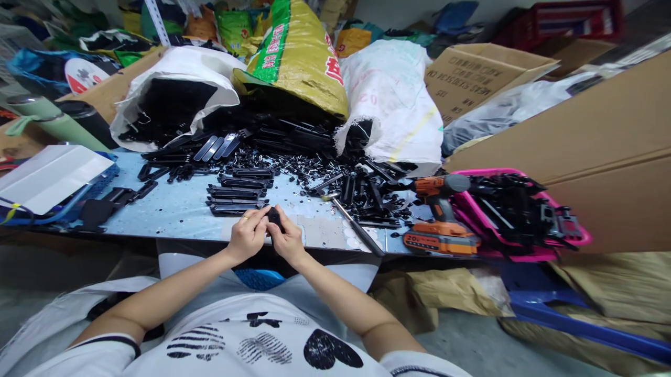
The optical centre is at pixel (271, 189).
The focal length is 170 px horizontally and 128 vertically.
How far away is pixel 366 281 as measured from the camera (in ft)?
1.596

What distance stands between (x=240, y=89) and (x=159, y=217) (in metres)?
0.571

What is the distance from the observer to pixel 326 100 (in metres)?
0.562

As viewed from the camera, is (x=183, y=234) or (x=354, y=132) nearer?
(x=183, y=234)

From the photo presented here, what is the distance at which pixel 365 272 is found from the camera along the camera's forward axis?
0.489 m

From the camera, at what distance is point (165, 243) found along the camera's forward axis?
1.736 feet

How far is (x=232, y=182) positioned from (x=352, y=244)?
413mm

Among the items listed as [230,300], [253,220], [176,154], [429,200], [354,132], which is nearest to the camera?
[253,220]

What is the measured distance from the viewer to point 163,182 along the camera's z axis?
1.672 ft

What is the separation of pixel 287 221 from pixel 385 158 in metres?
0.549

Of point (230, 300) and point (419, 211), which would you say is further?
point (419, 211)

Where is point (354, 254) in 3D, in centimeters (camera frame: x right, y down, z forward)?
(25.1, 26.0, 50.0)

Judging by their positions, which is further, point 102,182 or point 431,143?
point 431,143

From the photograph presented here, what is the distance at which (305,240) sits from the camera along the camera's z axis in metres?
0.440

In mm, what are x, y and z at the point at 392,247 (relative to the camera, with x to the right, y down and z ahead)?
(333, 214, 457)

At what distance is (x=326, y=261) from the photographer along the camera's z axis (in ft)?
1.655

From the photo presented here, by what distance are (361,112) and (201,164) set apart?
1.716 ft

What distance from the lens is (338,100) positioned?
0.591m

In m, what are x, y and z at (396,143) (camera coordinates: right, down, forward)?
(0.461, -0.223, 0.613)

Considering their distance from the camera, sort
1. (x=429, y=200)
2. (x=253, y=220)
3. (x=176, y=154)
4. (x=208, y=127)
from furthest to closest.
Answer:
(x=208, y=127) > (x=176, y=154) > (x=429, y=200) > (x=253, y=220)

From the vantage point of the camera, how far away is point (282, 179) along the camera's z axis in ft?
1.844

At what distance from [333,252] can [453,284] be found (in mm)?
334

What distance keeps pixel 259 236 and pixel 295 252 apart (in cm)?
8.3
